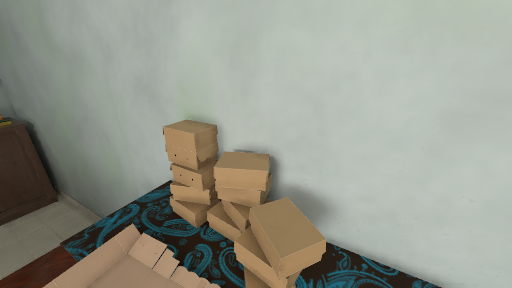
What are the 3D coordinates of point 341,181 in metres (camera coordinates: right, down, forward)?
(0.233, 0.102, 0.534)

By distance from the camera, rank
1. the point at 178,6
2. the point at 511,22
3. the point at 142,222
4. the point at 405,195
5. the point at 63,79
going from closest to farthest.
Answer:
1. the point at 511,22
2. the point at 405,195
3. the point at 178,6
4. the point at 142,222
5. the point at 63,79

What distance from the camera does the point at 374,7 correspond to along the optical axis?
0.384m

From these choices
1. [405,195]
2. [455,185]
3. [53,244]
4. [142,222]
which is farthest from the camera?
[53,244]

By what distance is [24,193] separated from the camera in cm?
171.0

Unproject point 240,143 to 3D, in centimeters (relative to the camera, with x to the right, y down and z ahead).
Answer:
(-5.2, -0.2, 66.0)

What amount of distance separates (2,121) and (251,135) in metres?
2.218

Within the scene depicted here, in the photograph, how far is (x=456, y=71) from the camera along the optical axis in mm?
359

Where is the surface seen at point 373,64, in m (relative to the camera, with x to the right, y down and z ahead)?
(0.249, -0.168, 0.415)

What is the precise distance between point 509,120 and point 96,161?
1800mm

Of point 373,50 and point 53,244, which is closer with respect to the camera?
point 373,50

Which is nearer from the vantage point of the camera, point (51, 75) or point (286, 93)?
point (286, 93)

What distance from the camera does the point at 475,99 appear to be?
0.359 metres

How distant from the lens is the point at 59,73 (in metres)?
1.142

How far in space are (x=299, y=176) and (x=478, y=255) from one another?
16.69 inches

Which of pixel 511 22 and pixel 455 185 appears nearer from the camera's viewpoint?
pixel 511 22

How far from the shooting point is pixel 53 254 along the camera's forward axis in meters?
0.570

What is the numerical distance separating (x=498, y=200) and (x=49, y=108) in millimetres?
2237

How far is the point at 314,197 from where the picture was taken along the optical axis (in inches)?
23.27

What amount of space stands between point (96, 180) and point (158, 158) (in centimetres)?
87.4

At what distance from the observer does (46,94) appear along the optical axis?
1.344m

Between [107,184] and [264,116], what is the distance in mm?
1347

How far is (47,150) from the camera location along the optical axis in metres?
1.769
